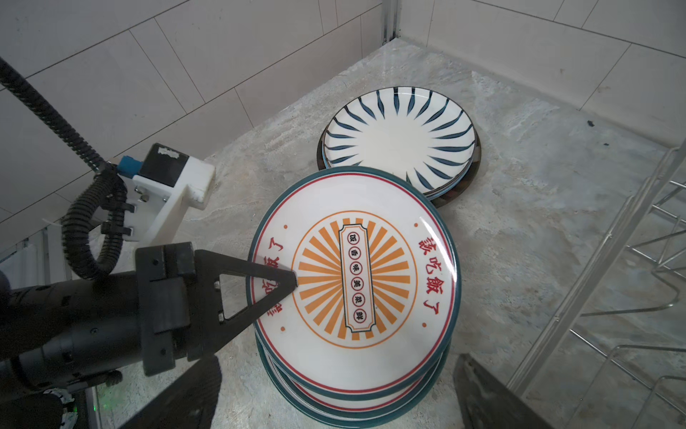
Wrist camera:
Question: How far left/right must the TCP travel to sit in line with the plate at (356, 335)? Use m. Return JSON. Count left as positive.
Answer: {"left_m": -0.024}

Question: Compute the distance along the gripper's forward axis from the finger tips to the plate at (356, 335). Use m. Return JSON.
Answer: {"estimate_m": 0.086}

